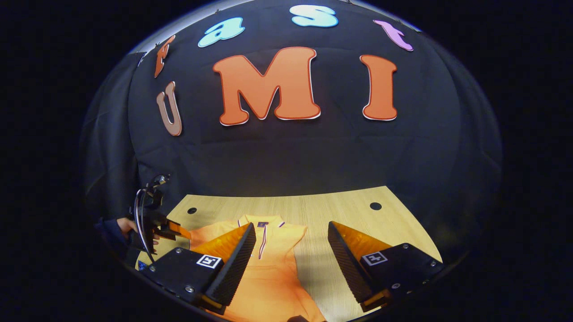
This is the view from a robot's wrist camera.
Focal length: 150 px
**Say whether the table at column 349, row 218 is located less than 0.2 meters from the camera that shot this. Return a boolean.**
False

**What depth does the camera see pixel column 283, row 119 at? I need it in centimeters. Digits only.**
45.9

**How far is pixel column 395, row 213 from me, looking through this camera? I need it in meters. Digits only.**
0.424

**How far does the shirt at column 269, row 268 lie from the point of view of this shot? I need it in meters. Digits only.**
0.290

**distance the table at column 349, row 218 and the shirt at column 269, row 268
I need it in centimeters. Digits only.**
34.1

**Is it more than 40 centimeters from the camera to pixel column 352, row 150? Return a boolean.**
True

